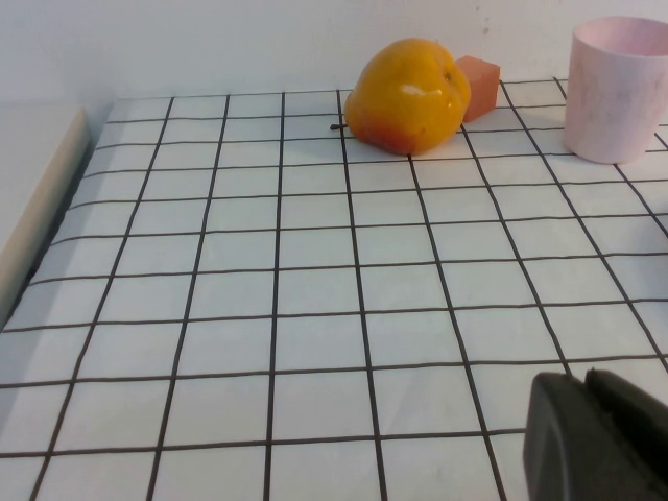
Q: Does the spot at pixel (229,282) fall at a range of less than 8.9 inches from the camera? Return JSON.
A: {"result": false}
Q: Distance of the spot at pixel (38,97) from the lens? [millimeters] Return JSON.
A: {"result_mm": 562}
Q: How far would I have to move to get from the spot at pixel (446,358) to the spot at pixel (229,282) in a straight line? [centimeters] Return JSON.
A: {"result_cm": 13.6}
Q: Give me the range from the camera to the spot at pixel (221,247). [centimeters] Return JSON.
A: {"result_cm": 40.5}
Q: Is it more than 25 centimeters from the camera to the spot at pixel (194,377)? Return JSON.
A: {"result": true}
